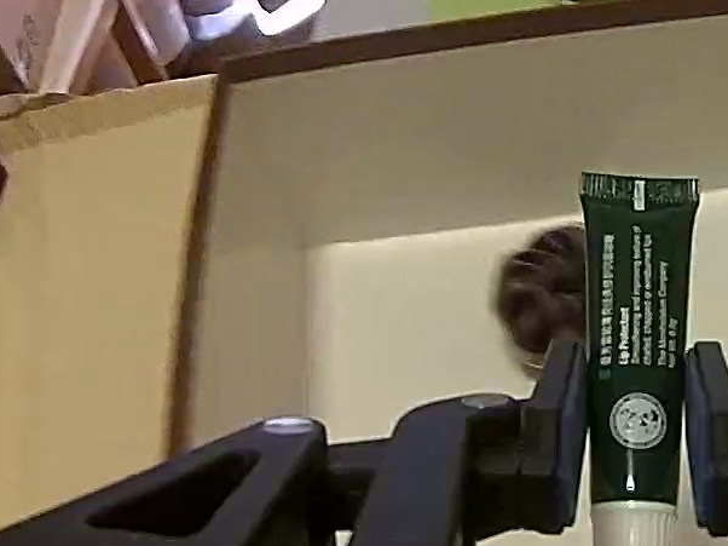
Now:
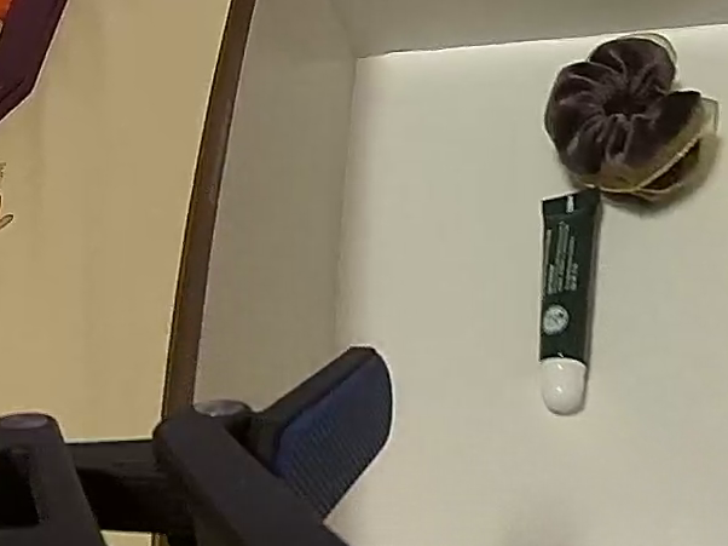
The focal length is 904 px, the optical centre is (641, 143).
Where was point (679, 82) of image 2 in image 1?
hidden
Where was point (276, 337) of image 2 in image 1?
hidden
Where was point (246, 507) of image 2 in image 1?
on the gripper
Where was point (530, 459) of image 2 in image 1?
out of view
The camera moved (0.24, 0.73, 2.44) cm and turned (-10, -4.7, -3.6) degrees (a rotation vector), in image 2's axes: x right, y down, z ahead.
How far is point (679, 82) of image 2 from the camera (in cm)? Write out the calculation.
In image 1: hidden, so can't triangulate
Estimated depth ≈ 37.3 cm
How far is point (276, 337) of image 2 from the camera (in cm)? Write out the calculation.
In image 1: hidden, so can't triangulate
Estimated depth ≈ 25.4 cm
